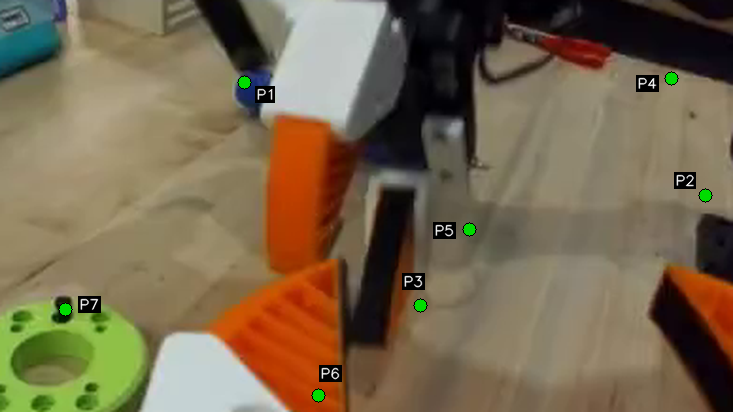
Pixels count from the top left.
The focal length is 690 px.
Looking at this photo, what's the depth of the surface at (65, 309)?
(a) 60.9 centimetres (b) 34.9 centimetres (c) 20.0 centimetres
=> b
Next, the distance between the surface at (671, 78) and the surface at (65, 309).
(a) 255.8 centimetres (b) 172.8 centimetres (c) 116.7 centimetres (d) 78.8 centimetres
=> d
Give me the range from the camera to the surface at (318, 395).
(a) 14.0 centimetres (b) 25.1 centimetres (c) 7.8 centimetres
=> a
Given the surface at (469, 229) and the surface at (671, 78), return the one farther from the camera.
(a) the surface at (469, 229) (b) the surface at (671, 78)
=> b
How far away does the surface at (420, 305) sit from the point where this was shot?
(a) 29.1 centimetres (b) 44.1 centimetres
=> b
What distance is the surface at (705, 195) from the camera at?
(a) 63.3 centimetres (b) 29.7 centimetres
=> a
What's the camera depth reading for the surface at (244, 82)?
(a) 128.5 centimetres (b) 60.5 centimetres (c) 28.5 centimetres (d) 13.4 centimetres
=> b
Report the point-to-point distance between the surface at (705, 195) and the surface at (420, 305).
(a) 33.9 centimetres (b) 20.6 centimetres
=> a
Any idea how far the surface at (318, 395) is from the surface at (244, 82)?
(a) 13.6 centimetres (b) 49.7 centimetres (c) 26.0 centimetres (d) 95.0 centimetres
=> b
